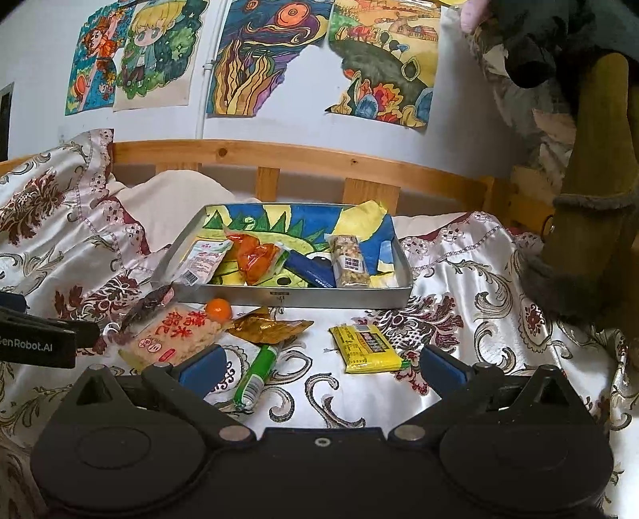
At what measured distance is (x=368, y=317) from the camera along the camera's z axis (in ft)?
1.218

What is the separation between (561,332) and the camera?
0.258 metres

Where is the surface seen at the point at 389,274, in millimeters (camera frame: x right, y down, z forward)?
(96, -3, 430)

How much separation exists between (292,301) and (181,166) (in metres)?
0.458

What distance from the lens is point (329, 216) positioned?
556mm

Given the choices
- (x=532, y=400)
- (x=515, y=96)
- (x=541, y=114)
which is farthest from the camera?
(x=515, y=96)

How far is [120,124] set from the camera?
0.601 metres

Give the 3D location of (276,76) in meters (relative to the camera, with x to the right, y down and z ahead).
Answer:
(-0.106, -0.455, 0.566)

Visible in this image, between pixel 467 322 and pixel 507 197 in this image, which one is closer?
pixel 467 322

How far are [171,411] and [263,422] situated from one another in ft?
0.505

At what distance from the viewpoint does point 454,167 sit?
63.2 cm

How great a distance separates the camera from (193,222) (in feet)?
1.650

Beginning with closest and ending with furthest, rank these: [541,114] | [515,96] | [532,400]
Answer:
[532,400] < [541,114] < [515,96]

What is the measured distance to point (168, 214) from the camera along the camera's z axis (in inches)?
20.73

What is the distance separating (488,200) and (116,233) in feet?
2.434

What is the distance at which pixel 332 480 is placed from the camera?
0.144 feet

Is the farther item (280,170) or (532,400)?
(280,170)

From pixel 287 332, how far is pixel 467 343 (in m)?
0.198

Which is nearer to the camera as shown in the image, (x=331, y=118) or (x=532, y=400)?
(x=532, y=400)

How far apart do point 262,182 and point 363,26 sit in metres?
0.448

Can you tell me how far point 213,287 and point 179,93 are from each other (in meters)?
0.562

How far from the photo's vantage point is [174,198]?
0.536 m

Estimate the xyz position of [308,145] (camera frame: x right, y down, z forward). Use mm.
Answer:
(-34, -299, 634)
